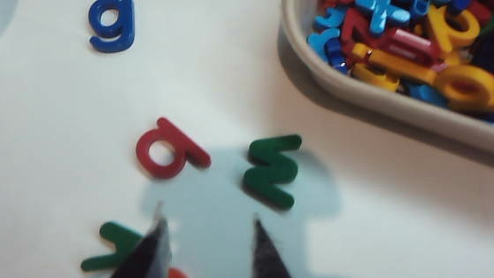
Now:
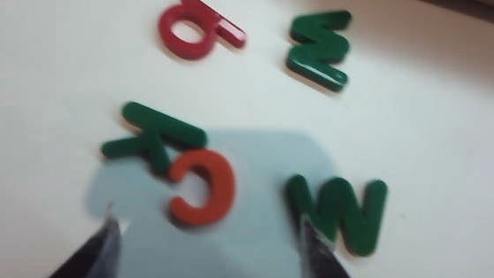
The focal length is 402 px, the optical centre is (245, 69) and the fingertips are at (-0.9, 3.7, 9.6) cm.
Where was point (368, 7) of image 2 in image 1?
[318, 127]
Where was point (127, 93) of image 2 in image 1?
[107, 212]
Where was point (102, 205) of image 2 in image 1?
out of view
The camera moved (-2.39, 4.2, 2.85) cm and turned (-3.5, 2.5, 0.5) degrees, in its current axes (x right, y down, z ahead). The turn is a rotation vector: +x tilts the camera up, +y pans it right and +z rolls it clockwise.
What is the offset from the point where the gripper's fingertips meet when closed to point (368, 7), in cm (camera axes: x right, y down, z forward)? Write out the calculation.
Same point in image 1: (318, 127)
Lens distortion: small
With the camera's turn undone = (318, 127) rotated by (3.5, -2.5, -0.5) degrees = (300, 101)
Parallax in y = 101 - 7 = 94 px
Pixels from centre = 101 - 69 = 32 px
Depth = (focal length × move down - pixels from centre × move ahead) / parallax = (402 × 4.2 - 32 × 2.85) / 94 = (1688.4 - 91.2) / 94 = 1597.2 / 94 = 17.0 cm
Right of the camera = (x - centre x) × depth / focal length = (368 - 245) × 17.0 / 402 = 5.2 cm
Down from the camera = (y - centre y) × depth / focal length = (7 - 69) × 17.0 / 402 = -2.6 cm
From the fingertips = (right, down, depth) - fingertips = (5.2, -2.6, 17.0) - (-0.9, 3.7, 9.6) = (6.1, -6.3, 7.4) cm
Between the fingers? no
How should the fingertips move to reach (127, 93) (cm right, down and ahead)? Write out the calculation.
Same point in image 1: (107, 212)
Lens distortion: small
With the camera's turn undone = (107, 212) rotated by (3.5, -2.5, -0.5) degrees = (91, 188)
Parallax in y = 188 - 93 = 95 px
Pixels from centre = 188 - 69 = 119 px
Depth = (focal length × move down - pixels from centre × move ahead) / parallax = (402 × 4.2 - 119 × 2.85) / 95 = (1688.4 - 339.15) / 95 = 1349.25 / 95 = 14.2 cm
Right of the camera = (x - centre x) × depth / focal length = (127 - 245) × 14.2 / 402 = -4.2 cm
Down from the camera = (y - centre y) × depth / focal length = (93 - 69) × 14.2 / 402 = 0.8 cm
From the fingertips = (right, down, depth) - fingertips = (-4.2, 0.8, 14.2) - (-0.9, 3.7, 9.6) = (-3.3, -2.9, 4.6) cm
Between the fingers? no
